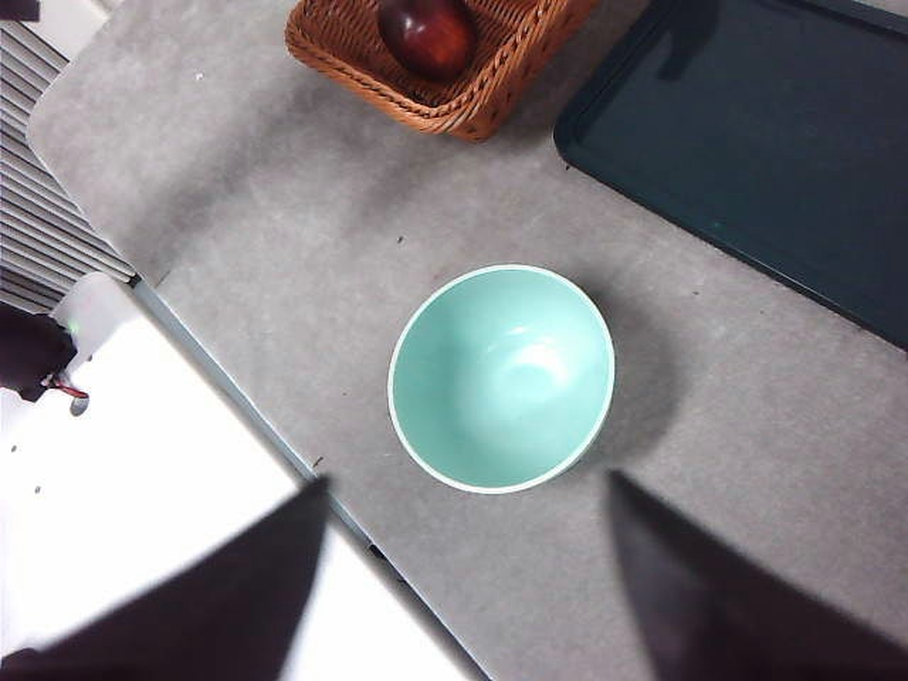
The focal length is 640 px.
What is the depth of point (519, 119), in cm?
43.6
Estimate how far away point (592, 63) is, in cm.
42.8
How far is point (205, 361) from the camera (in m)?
0.484
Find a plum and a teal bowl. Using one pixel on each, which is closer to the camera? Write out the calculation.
Plum: at (426, 36), depth ≈ 42.5 cm
Teal bowl: at (501, 376), depth ≈ 37.4 cm
Comparison: 37.4 < 42.5
Answer: teal bowl
